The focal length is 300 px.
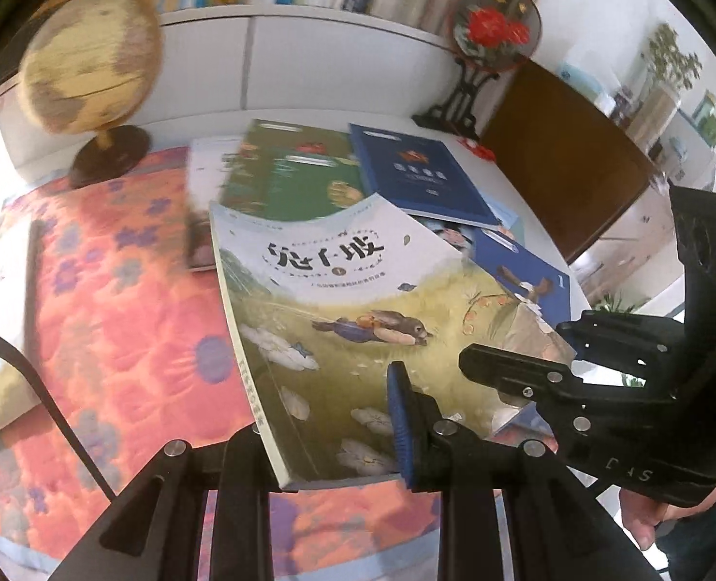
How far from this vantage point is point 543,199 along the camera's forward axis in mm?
463

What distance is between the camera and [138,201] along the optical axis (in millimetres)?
241

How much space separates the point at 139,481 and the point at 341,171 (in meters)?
0.332

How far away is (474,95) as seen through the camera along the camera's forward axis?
462 millimetres

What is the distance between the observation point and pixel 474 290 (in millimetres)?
166

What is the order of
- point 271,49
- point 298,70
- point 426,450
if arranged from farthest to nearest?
point 298,70, point 271,49, point 426,450

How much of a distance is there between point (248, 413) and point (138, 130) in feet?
1.354

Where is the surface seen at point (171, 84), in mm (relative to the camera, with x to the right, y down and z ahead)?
(-283, -316, 303)

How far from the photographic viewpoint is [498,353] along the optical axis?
0.122 metres

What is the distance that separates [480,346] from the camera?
131 millimetres

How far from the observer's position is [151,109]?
320 mm

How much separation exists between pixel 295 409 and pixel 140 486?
2.17 inches

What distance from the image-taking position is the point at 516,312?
5.62 inches

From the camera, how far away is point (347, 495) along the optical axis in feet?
0.554

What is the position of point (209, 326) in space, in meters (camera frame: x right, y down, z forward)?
(-0.113, 0.027, 0.205)

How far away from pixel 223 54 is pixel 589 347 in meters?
0.530

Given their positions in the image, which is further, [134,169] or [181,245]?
[134,169]

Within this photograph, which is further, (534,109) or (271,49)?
(534,109)

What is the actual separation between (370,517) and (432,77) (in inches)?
25.02

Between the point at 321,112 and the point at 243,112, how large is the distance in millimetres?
133

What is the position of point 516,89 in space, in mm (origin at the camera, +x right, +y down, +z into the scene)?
(332, -423, 450)

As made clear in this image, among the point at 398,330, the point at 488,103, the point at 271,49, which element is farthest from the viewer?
the point at 488,103

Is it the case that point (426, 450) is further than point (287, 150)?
No
